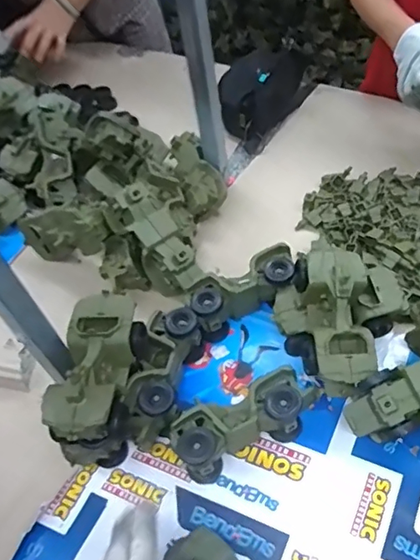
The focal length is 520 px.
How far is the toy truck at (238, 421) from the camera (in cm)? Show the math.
Edge pixels: (177, 457), (316, 384)
Real size: about 19.6 cm
Size in pixels = sqrt((316 - 177)^2 + (457 - 384)^2) = 157 px
Depth = focal length * real size / size in pixels = 520 * 19.6 / 157 = 64.9 cm
